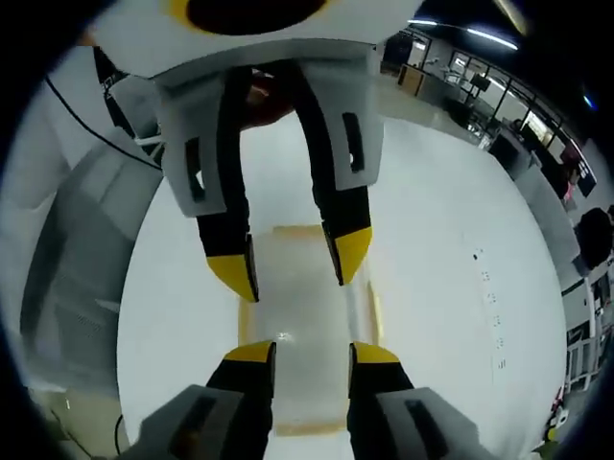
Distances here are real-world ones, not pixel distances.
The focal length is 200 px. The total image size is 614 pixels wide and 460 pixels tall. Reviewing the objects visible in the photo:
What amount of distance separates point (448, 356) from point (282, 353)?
22.2 cm

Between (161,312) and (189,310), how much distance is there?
0.148 feet

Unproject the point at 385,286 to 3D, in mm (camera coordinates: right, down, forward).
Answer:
(100, 54, 243)

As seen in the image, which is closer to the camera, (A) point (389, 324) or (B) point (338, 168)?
(B) point (338, 168)

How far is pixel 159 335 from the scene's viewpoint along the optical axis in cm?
18.6

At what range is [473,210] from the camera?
33.8cm

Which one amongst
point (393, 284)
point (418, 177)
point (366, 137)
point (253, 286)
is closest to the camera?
point (366, 137)

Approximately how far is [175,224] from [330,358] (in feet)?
0.95

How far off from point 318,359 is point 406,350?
0.360ft

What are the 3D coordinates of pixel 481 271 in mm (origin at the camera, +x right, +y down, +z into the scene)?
(312, 49, 262)

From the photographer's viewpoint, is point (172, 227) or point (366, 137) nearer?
point (366, 137)

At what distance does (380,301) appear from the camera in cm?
23.3

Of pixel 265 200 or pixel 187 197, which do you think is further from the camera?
pixel 265 200

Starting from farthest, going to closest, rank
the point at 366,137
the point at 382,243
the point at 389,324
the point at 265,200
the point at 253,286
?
the point at 265,200
the point at 382,243
the point at 389,324
the point at 253,286
the point at 366,137

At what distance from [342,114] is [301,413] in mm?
253

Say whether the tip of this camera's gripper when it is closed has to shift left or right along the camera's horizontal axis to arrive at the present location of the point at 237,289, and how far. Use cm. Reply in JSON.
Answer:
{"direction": "left", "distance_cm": 5.3}

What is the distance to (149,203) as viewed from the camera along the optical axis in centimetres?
29.8

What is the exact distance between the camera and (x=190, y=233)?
263 mm

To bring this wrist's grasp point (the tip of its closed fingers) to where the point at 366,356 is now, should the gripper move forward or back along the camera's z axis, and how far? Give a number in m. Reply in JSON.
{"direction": "back", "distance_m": 0.038}

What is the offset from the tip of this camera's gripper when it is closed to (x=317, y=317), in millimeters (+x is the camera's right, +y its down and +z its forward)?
(-1, 28, 92)

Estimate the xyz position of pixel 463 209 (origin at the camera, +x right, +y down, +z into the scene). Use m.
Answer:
(0.334, -0.075, 0.334)

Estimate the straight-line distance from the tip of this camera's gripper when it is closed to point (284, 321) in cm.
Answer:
10.0

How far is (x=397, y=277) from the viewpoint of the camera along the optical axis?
0.821 ft

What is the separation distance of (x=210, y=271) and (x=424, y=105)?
15.144ft

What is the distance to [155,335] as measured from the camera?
0.606 ft

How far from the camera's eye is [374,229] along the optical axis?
0.937 ft

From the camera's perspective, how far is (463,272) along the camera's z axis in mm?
259
